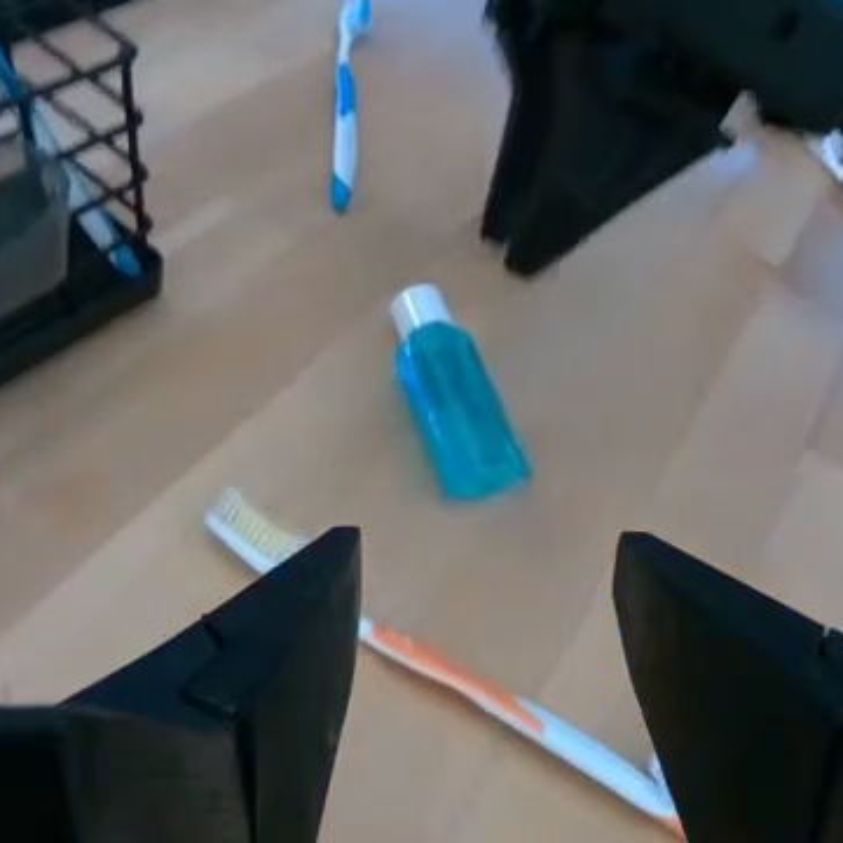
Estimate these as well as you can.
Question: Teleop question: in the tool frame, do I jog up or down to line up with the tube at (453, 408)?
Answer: Down.

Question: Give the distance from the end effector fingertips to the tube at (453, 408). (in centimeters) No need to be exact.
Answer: 18 centimeters.

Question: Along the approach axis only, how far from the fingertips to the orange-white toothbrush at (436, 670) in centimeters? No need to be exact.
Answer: 10 centimeters.

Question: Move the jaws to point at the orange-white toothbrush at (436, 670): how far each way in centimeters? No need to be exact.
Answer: Left by 0 centimeters / down by 10 centimeters.

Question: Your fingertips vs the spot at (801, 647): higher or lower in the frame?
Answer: Higher.

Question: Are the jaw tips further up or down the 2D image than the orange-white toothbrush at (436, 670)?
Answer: Up.

